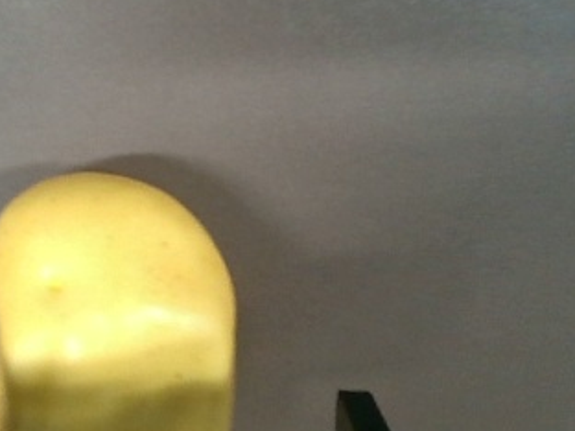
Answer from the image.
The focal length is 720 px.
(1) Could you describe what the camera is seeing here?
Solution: A smooth, shiny yellow object with a rounded top sits at the left, against a plain grey surface. A small dark tip pokes in at the bottom edge, and the rest of the view is empty. The picture is a bit soft and grainy.
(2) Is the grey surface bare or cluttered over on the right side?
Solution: It's bare on the right side, with only soft shading across it.
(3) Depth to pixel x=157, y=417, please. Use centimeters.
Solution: 14.8
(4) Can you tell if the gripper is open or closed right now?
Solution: I can't tell for sure, because only one small dark tip shows at the bottom edge.
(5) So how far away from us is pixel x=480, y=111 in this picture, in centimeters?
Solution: 17.9
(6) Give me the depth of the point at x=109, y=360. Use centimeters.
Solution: 14.2
